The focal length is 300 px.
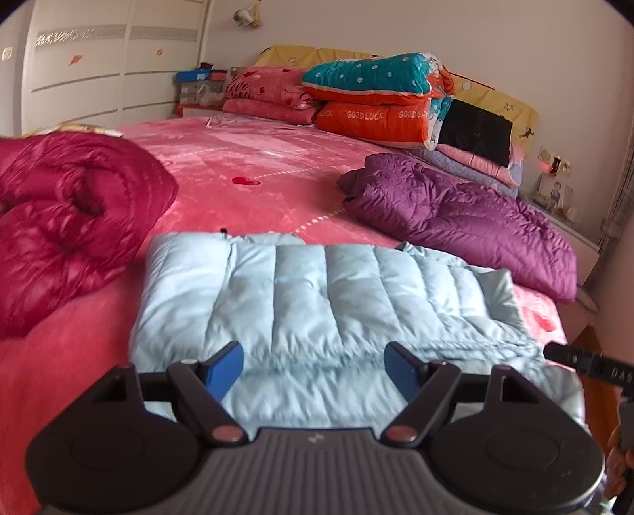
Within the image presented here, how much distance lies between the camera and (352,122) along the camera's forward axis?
125.2 cm

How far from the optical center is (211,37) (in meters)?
1.902

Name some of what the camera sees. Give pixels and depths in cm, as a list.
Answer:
- purple puffer jacket [468, 221]: 44.8 cm
- crimson puffer jacket [67, 221]: 19.6 cm

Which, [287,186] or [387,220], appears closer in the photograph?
[387,220]

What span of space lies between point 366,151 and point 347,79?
1.379ft

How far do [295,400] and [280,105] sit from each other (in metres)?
1.596

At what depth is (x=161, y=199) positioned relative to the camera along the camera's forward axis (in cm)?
30.8

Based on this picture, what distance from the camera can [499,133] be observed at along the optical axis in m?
1.121

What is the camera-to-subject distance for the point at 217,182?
1.697 feet

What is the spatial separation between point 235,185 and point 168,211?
0.529ft

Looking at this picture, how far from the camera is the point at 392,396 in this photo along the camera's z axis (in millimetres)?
193

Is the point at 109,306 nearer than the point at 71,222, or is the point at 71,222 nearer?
the point at 71,222

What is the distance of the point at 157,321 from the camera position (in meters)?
0.182

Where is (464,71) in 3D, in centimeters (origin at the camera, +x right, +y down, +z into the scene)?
(90.0, -125.3, 128.2)

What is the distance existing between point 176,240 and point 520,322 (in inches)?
14.79

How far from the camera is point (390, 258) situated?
0.982ft

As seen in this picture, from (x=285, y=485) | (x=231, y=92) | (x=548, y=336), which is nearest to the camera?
(x=285, y=485)

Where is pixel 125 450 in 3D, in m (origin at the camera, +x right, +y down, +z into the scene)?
(-0.042, 0.038, 0.047)
